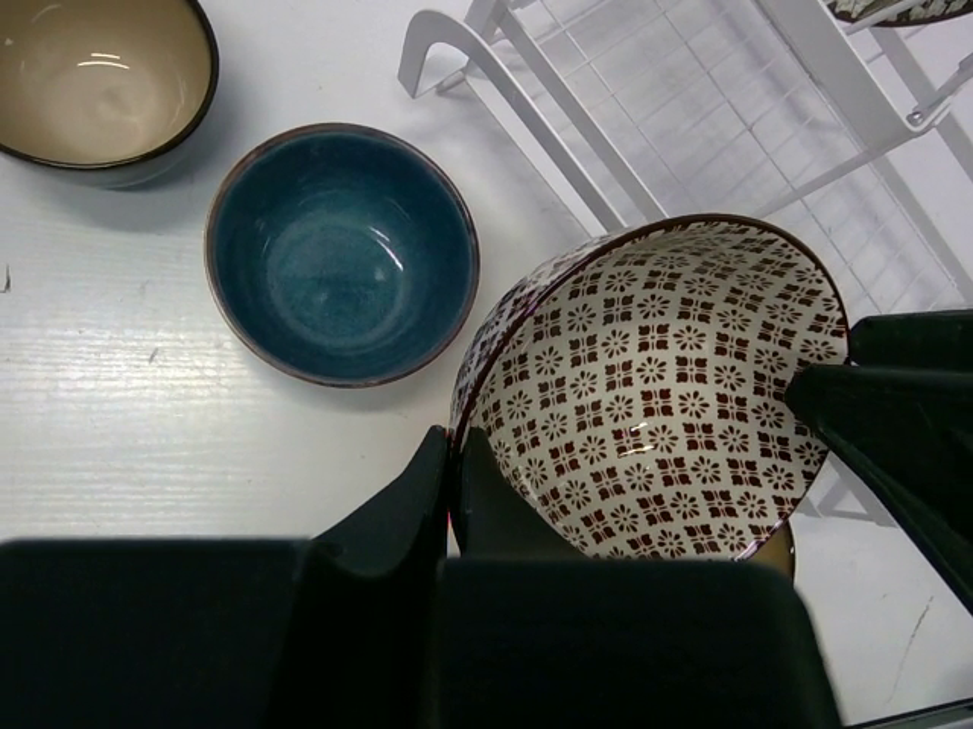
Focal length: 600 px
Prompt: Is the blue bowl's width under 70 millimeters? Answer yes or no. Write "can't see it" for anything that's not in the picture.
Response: No.

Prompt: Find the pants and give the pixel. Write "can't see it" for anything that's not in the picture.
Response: can't see it

